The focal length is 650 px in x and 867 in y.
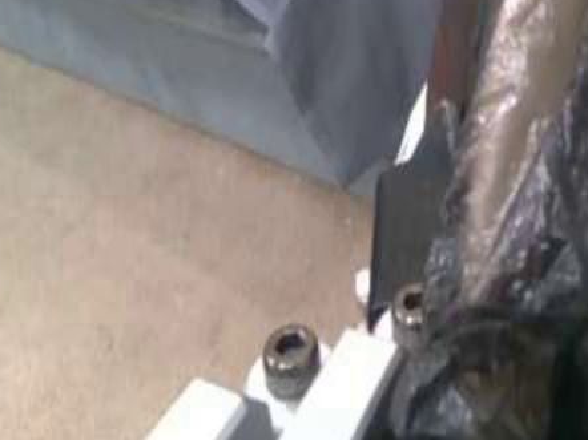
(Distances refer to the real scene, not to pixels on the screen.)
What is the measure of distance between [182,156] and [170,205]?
0.09m

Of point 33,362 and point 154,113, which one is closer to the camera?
point 33,362

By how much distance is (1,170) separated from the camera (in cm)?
110.9

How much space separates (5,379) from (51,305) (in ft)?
0.28

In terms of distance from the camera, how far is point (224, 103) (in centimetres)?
88.9

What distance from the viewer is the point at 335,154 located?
61.5 cm

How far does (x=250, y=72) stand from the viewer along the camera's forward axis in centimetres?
79.7

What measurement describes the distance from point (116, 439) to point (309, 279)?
220 millimetres

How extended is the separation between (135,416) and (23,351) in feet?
0.64

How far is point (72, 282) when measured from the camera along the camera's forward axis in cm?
87.1

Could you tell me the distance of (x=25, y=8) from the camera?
122.8 cm

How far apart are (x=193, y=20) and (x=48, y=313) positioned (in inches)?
12.70

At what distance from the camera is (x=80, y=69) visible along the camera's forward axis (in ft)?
3.96

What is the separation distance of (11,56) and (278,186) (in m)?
0.80

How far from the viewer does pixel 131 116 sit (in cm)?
109.4

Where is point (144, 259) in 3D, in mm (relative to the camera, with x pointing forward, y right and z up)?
(855, -179, -34)

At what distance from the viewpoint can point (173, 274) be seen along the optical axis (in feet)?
2.68

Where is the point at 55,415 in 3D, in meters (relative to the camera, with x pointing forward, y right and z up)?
(0.736, -0.238, -0.146)

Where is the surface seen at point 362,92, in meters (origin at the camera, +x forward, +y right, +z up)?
(0.597, 0.064, 0.089)
